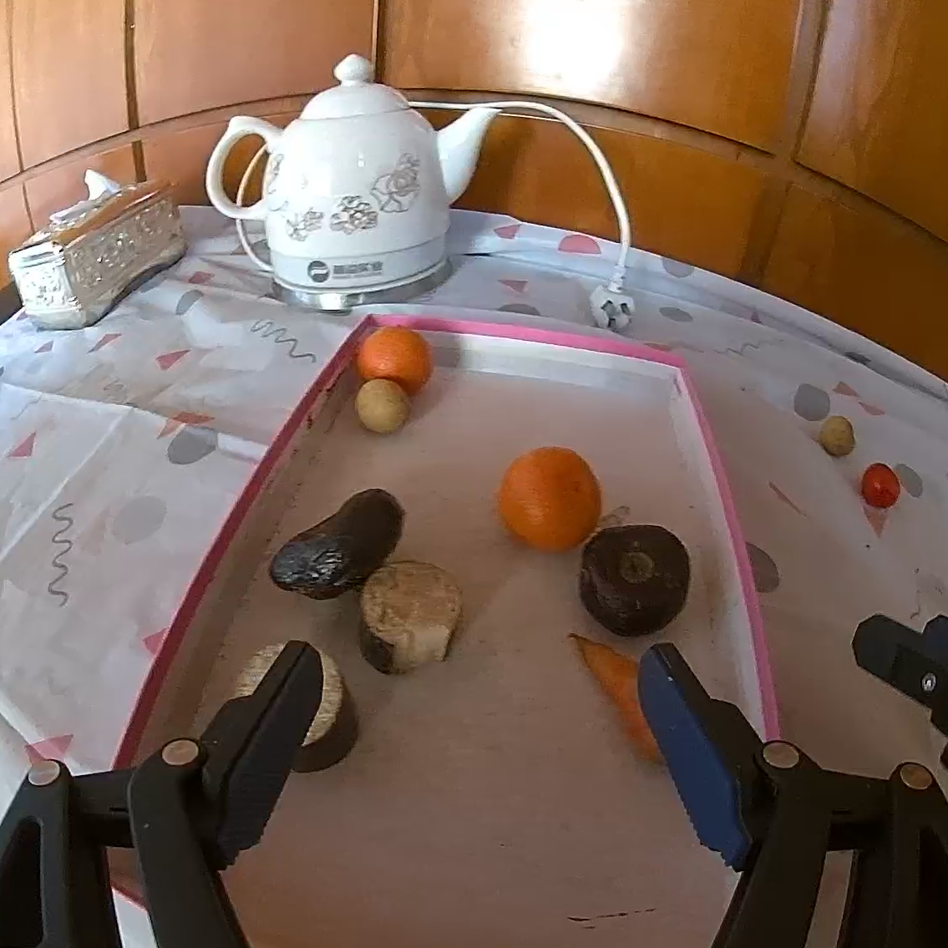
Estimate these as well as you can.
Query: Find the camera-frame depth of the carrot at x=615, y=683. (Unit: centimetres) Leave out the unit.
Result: 15.6
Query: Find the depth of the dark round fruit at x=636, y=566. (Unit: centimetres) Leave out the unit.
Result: 17.2
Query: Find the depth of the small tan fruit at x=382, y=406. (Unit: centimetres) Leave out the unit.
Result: 23.2
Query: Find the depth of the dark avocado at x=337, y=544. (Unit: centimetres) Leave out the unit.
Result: 15.5
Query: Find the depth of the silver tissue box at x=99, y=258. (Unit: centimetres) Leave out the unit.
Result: 33.3
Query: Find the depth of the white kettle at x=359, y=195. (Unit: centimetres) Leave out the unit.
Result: 29.1
